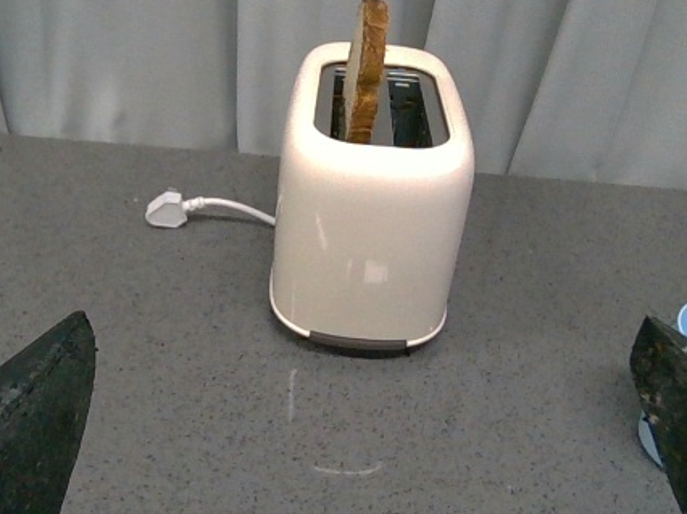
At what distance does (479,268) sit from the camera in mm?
591

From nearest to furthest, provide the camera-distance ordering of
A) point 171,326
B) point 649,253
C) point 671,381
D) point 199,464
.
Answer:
point 671,381, point 199,464, point 171,326, point 649,253

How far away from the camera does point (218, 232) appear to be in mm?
595

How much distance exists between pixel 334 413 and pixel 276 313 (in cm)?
8.9

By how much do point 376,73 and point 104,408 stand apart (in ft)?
0.924

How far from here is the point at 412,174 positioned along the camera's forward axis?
0.400 m

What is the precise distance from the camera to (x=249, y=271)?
21.79 inches

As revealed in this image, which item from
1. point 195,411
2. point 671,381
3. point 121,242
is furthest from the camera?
point 121,242

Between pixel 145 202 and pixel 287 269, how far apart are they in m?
0.239

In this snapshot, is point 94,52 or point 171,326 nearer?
point 171,326

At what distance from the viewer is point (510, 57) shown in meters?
0.658

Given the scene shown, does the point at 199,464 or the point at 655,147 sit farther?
the point at 655,147

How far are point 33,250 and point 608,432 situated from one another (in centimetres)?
48.1

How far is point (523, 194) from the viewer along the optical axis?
27.82 inches

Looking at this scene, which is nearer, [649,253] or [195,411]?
[195,411]

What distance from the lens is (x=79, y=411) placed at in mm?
92

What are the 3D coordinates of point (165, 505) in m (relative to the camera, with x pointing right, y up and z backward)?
(-0.104, -0.145, -0.377)

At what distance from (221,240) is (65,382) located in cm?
50.8

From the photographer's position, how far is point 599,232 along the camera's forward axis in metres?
0.658

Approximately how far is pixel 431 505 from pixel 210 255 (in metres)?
0.284

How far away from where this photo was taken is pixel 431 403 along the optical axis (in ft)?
1.506

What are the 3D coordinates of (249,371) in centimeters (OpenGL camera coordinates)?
(-6.8, -8.2, -46.5)

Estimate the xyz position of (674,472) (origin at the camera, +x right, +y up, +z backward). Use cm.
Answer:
(4.6, -3.0, -9.4)
